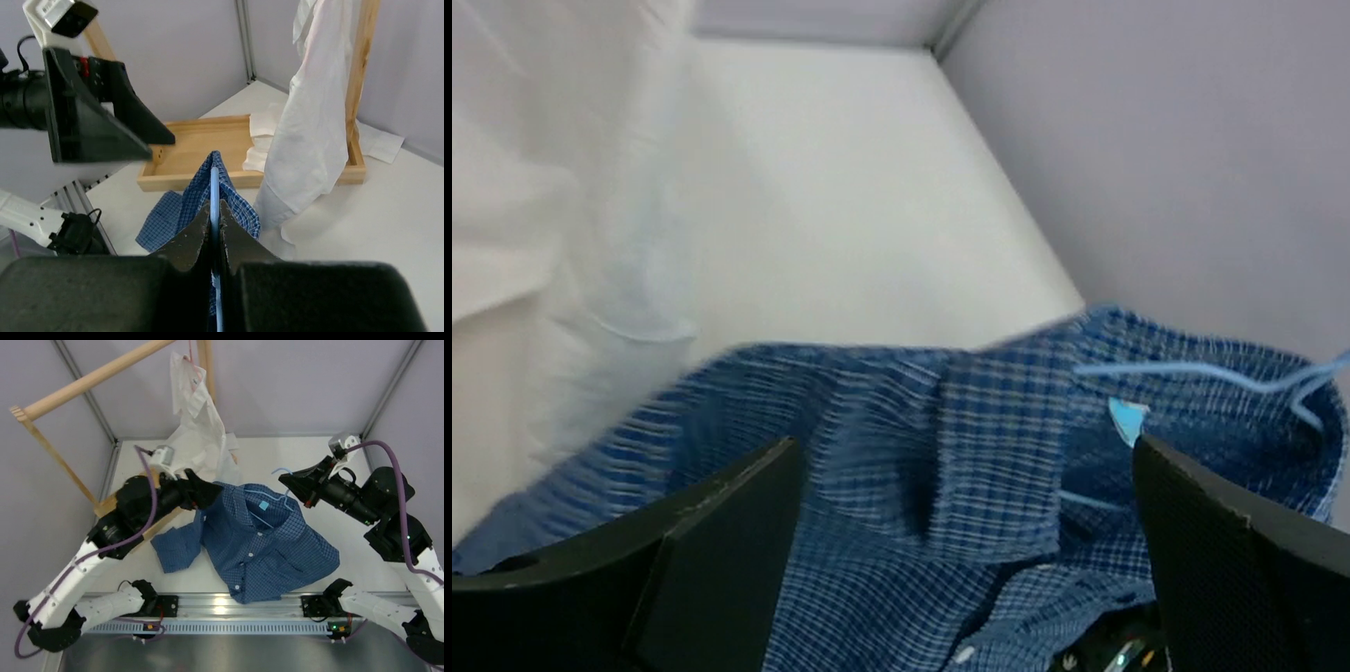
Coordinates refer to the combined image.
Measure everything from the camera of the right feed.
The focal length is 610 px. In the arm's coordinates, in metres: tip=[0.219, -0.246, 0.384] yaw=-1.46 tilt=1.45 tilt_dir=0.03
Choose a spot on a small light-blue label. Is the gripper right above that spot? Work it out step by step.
Small light-blue label: at (1128, 421)
Where the gripper would land: (674, 639)
Gap right in the picture: about 0.104 m
Gap up in the picture: about 0.053 m
Picture right, in the arm's axes = (cos(yaw), sin(yaw)) = (cos(-1.46), sin(-1.46)) = (0.111, -0.994)
Picture up, in the arm's axes = (-sin(yaw), cos(yaw)) = (0.994, 0.111)
Move = gap right * picture right + gap up * picture up = 0.104 * (0.111, -0.994) + 0.053 * (0.994, 0.111) = (0.064, -0.097) m
Goal = tip + move = (0.219, -0.246) + (0.064, -0.097) = (0.283, -0.343) m
Distance to move = sqrt(0.064^2 + (-0.097)^2) = 0.116 m
Lined up (within 0.02 m)? 0.116 >= 0.02, so no
